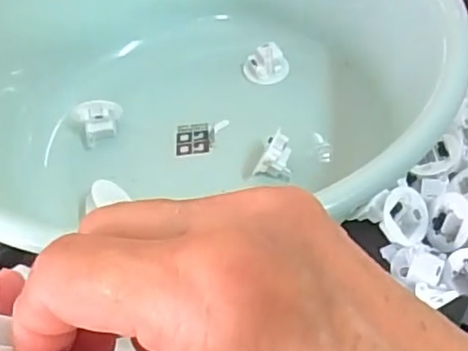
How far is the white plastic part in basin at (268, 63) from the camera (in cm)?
44.5
